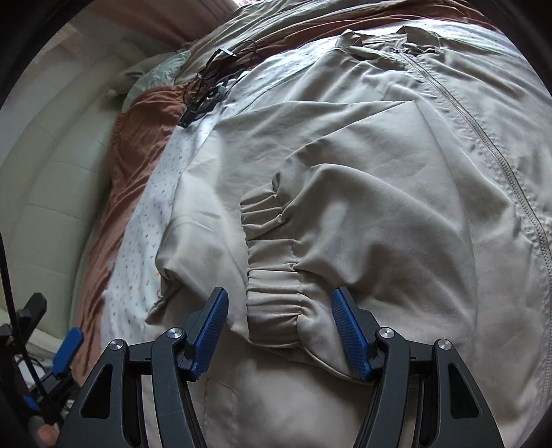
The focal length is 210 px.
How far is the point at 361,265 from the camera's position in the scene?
0.350ft

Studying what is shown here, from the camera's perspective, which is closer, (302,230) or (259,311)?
(259,311)

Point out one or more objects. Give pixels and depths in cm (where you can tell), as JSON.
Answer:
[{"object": "beige zip jacket", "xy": [380, 145], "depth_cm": 13.4}, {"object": "gathered elastic cuff", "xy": [273, 275], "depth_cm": 13.0}, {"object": "padded headboard", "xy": [51, 172]}]

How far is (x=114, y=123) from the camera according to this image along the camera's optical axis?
26.58 inches

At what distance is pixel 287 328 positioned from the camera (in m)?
0.110

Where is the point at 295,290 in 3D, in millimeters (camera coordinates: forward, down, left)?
(120, 30, -10)

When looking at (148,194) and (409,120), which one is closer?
(409,120)

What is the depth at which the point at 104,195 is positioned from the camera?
0.667 metres

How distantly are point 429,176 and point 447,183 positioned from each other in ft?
0.047

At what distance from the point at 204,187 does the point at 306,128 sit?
0.120 meters

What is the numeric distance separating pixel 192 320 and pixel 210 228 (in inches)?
3.06

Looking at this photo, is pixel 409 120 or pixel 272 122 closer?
pixel 409 120

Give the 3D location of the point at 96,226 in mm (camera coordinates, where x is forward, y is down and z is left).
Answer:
(620, -48, 726)

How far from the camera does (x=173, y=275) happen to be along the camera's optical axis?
0.121 m

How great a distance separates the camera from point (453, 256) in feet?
0.266

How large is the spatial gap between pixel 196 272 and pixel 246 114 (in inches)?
9.21

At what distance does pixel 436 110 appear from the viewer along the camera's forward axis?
0.391 ft

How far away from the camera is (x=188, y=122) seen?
1.370ft
